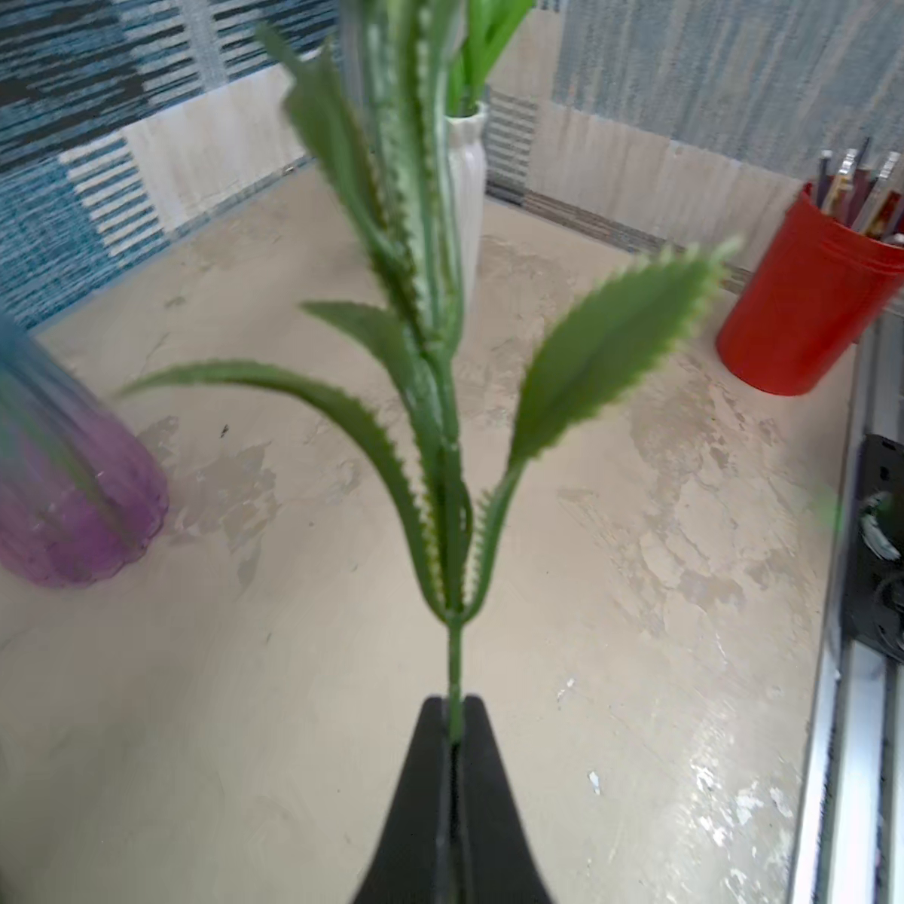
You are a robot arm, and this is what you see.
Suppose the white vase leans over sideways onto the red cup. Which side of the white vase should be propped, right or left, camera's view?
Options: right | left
right
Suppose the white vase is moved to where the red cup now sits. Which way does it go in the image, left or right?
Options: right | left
right
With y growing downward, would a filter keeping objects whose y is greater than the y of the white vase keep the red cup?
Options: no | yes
yes
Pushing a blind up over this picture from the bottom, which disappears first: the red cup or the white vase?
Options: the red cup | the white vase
the red cup
